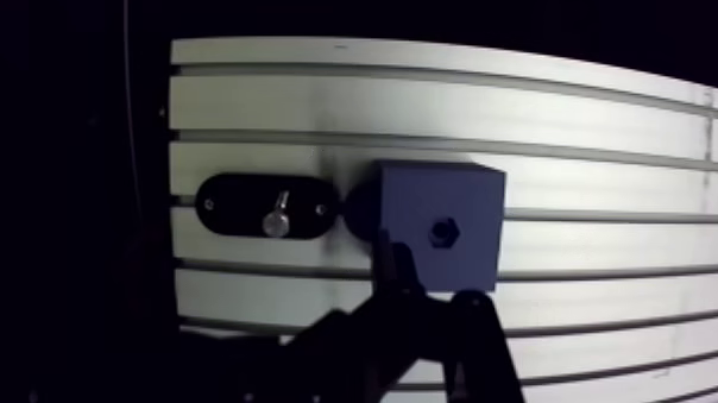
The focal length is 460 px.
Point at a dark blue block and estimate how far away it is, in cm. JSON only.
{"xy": [441, 205], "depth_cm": 26.0}
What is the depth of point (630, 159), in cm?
33.1
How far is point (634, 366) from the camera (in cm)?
35.5
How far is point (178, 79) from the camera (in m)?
0.320
